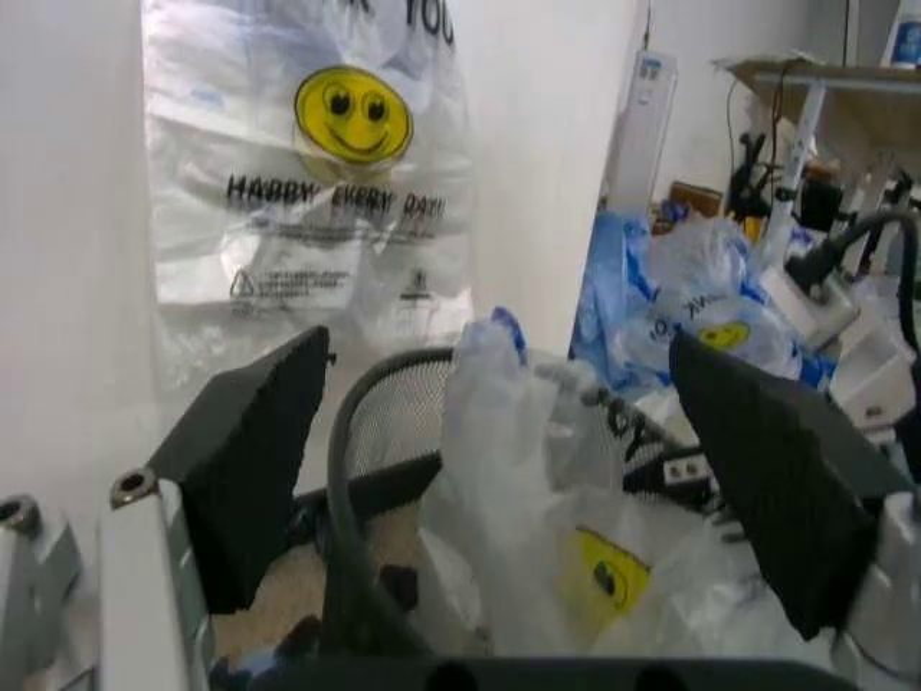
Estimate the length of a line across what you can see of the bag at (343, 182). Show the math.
True size ~ 30.5 cm
Opposite edges: (151, 192), (470, 177)
Size in pixels = sqrt((470 - 151)**2 + (192 - 177)**2) = 319 px
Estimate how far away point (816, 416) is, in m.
0.087
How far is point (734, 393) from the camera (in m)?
0.102
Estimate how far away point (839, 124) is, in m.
1.704
